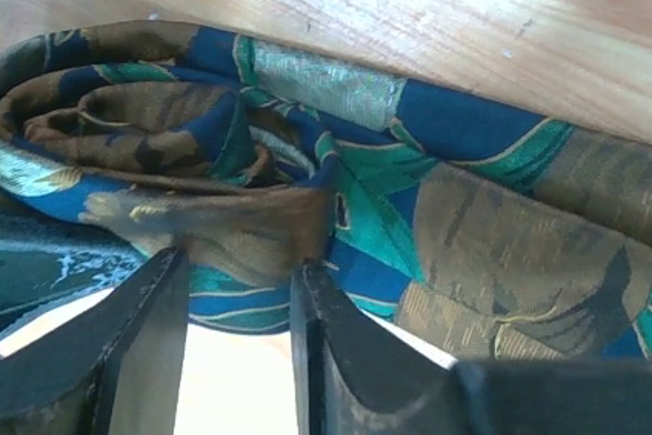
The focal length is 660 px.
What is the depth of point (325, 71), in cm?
15.5
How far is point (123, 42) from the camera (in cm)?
17.0
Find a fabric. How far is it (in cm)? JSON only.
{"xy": [529, 235], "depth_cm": 13.9}
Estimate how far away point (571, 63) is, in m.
0.130
